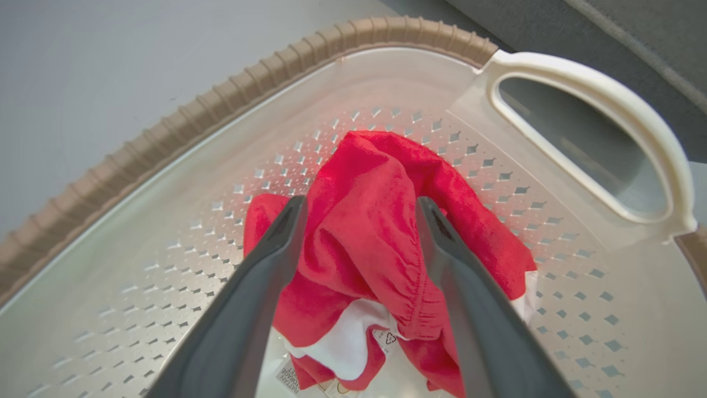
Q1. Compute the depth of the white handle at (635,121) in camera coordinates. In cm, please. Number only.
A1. 9.8

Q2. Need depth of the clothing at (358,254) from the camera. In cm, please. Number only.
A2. 12.8

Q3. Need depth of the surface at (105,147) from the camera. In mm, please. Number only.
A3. 225

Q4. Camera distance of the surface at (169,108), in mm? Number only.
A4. 244

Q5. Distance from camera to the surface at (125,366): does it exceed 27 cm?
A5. No.

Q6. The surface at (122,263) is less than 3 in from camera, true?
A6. No.

